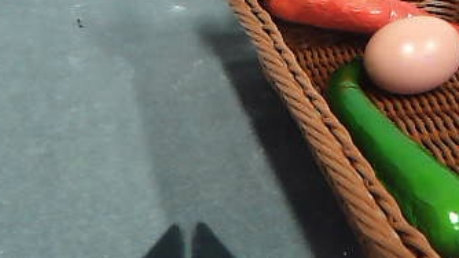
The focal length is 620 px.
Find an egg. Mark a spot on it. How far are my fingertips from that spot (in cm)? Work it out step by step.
Where the fingertips would meet: pixel (194, 241), depth ≈ 12.3 cm
Egg: pixel (415, 52), depth ≈ 35.2 cm
Forward = object depth - fingertip depth = 35.2 - 12.3 = 22.9 cm
Right of the fingertips ≈ 12.6 cm
Down from the fingertips ≈ -5.1 cm
Distance = √(forward² + right² + down²) = √(22.9² + 12.6² + (-5.1)²) = 26.6 cm
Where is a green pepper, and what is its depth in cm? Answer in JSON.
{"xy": [448, 210], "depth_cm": 25.6}
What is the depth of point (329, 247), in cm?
29.3
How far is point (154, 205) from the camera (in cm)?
31.8
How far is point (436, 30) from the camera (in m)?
0.357
